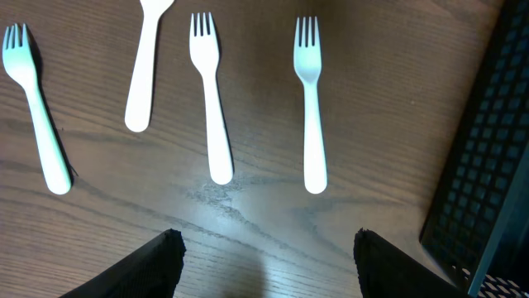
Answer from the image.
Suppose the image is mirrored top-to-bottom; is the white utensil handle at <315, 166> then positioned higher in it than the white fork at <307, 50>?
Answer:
Yes.
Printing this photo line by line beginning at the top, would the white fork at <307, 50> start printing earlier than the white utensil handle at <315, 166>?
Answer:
Yes.
